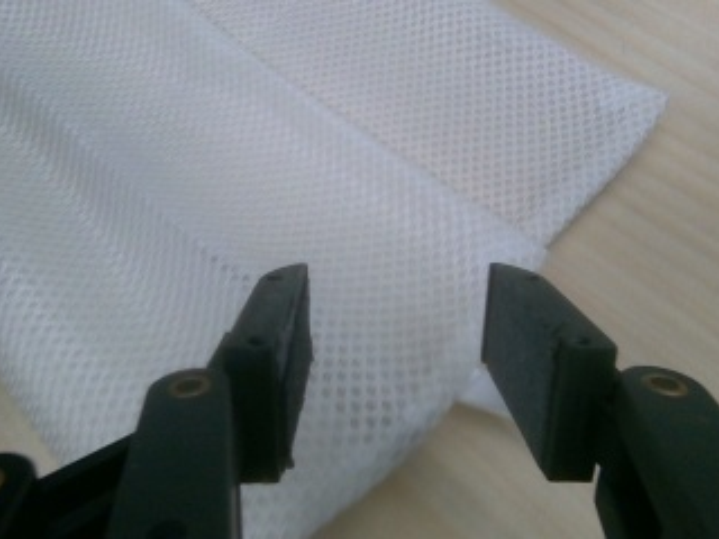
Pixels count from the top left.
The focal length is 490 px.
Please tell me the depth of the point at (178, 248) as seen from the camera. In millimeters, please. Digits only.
175

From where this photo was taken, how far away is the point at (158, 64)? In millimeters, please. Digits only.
206

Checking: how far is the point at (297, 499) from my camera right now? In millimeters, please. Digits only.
134

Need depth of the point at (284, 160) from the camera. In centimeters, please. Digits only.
18.7

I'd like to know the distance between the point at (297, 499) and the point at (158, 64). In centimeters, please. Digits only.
18.1

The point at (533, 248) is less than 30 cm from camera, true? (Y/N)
Y

